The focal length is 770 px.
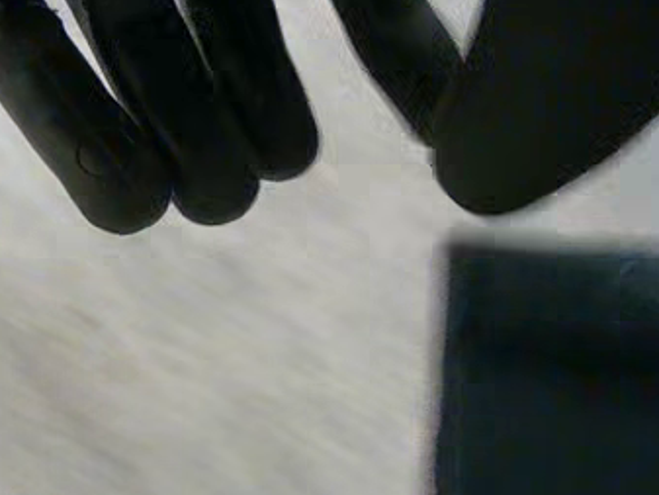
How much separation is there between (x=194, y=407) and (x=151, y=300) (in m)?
0.095

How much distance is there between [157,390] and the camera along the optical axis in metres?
0.616

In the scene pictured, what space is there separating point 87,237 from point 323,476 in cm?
28.1

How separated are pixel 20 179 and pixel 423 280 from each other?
0.375 m

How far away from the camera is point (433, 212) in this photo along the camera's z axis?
76.7 centimetres

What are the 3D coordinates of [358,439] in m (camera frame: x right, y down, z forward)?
(0.025, 0.166, 0.670)

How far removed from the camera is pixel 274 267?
0.687 m

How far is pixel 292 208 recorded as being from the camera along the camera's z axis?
71.1cm

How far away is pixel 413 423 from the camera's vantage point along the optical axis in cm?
69.4

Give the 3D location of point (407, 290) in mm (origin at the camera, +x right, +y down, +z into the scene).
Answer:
(74, 41, 732)

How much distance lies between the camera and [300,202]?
0.716 m

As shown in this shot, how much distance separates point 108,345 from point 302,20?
0.386 metres

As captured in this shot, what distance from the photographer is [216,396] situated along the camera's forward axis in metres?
0.633

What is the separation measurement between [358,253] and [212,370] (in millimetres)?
180

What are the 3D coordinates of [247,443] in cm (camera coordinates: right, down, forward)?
(-6.8, 16.1, 63.2)

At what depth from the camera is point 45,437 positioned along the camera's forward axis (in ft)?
1.884

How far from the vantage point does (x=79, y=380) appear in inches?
23.45

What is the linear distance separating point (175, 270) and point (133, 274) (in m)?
0.035
